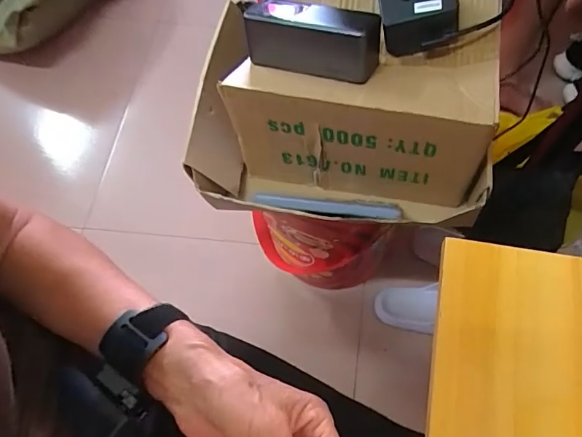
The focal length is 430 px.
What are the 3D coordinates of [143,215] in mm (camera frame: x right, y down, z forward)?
(-403, 0, 1274)

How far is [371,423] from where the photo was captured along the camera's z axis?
48.0 centimetres

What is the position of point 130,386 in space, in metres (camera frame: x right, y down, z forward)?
(-0.102, 0.110, 0.283)

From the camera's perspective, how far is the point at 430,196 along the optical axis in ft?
1.638

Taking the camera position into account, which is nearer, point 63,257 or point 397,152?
point 63,257

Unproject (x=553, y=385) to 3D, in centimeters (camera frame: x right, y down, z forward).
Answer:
(18.5, 11.8, 26.8)

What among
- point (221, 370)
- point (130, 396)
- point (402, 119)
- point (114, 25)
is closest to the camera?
point (221, 370)

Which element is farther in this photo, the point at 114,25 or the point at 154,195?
the point at 154,195

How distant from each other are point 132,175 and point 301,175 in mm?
853

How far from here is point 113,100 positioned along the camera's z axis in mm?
1184

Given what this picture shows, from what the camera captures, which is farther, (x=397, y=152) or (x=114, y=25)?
(x=114, y=25)

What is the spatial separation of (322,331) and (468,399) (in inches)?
22.67

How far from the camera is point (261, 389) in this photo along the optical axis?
249mm

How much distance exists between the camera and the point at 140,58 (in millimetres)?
1190

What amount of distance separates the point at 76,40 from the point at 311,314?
872 mm

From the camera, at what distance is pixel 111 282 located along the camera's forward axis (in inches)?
12.29

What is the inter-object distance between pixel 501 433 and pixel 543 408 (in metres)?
0.034

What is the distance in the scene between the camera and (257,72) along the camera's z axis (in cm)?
47.3

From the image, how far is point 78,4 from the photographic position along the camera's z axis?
1.144 m

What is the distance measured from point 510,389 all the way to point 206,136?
0.431 m

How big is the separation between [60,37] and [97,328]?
1.053 m

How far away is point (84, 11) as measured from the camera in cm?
115.2

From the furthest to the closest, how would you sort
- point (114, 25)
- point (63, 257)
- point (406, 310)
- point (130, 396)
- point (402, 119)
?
point (114, 25) > point (406, 310) > point (402, 119) > point (63, 257) > point (130, 396)
